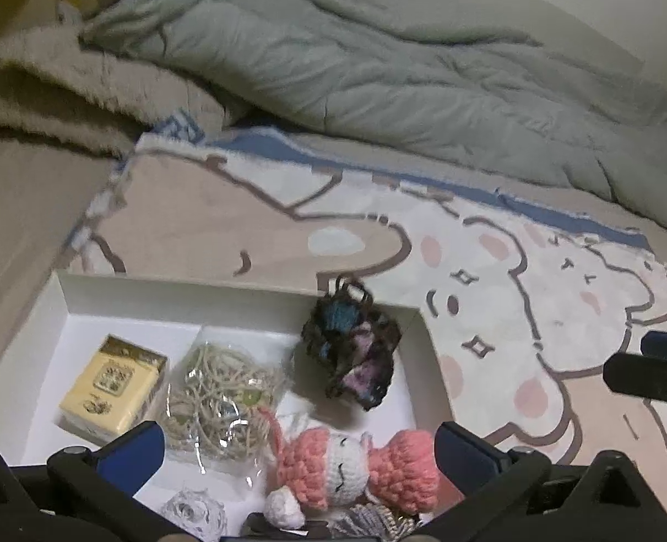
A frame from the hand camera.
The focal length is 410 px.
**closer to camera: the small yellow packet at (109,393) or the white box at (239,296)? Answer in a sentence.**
Measured from the camera, the closer of the small yellow packet at (109,393) and the white box at (239,296) is the small yellow packet.

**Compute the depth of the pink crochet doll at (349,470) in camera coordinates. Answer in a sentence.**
The pink crochet doll at (349,470) sits 8.8 inches from the camera.

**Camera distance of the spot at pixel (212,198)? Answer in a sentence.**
From the viewpoint of this photo, the spot at pixel (212,198) is 18.2 inches away.

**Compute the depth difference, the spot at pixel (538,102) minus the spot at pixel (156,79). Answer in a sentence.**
The spot at pixel (538,102) sits deeper in the scene than the spot at pixel (156,79), by 10.7 inches.

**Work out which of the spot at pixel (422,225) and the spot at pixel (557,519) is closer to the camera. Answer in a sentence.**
Checking the spot at pixel (422,225) against the spot at pixel (557,519), the one with less depth is the spot at pixel (557,519).

